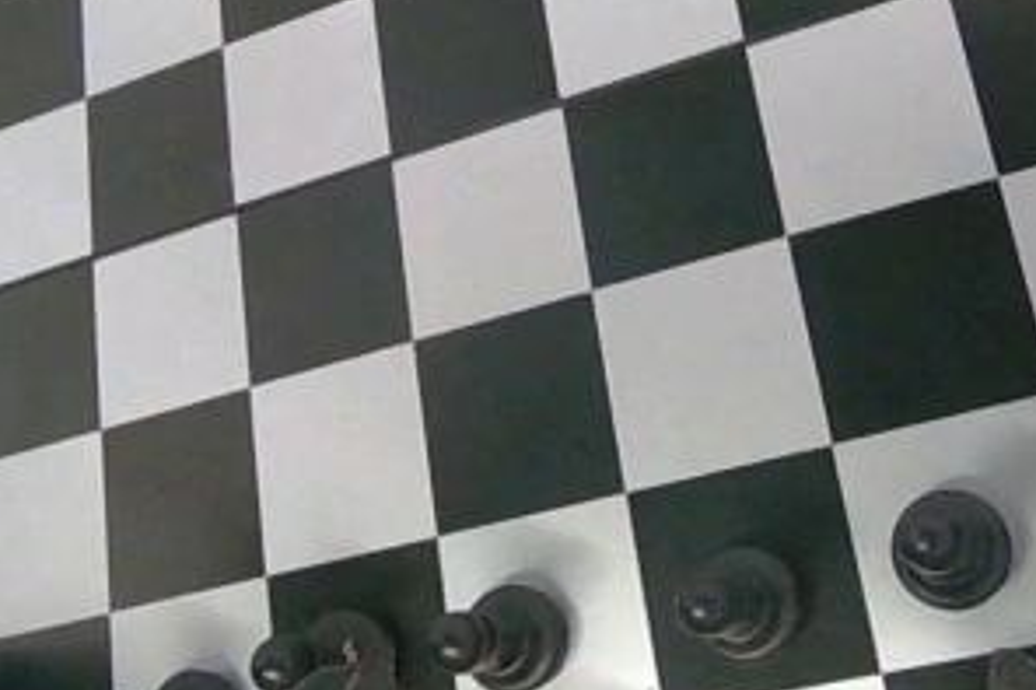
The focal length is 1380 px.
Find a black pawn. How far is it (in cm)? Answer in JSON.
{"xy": [953, 537], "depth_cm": 17.7}
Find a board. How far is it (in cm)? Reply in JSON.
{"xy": [743, 96], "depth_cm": 21.1}
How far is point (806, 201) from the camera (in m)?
0.203
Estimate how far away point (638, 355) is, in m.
0.206
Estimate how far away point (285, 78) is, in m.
0.243
